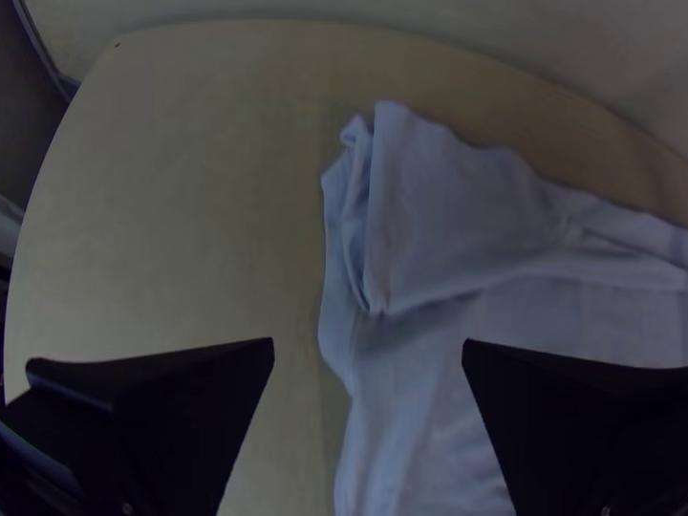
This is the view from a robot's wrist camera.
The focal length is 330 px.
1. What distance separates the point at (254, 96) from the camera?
about 27.6 centimeters
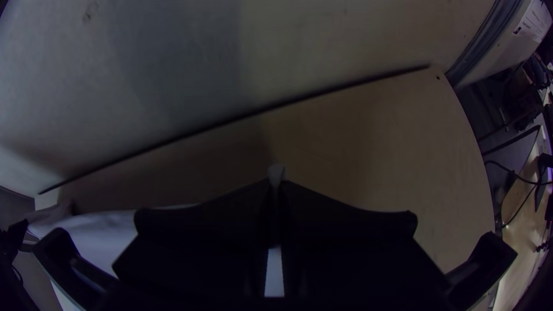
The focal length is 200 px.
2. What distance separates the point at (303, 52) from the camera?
about 17.5 centimeters
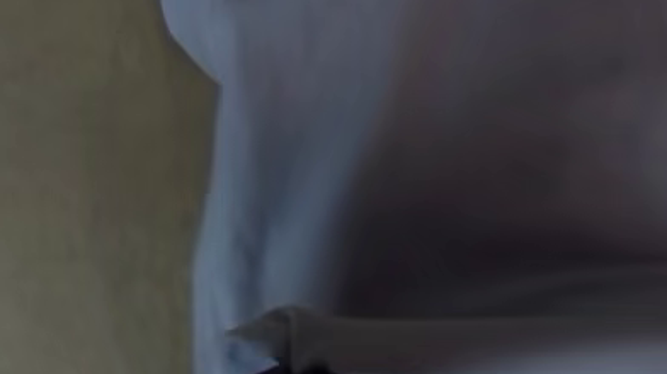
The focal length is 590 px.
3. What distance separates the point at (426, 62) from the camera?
about 21.0 centimeters
